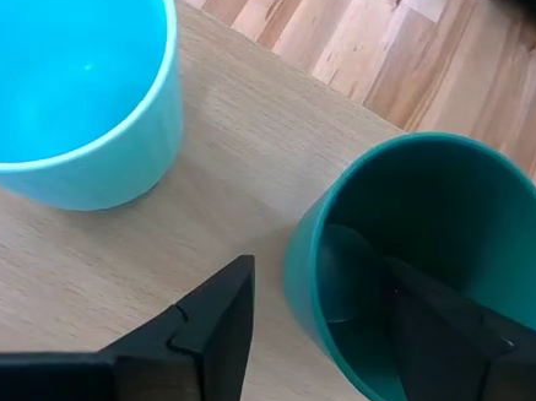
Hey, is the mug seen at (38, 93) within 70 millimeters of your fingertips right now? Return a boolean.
False
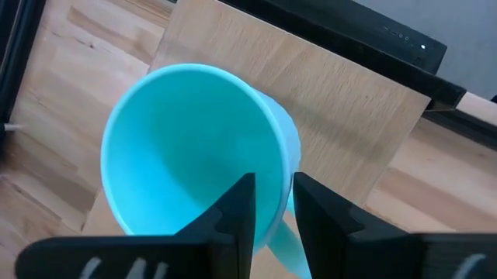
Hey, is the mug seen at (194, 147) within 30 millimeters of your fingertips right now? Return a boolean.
False
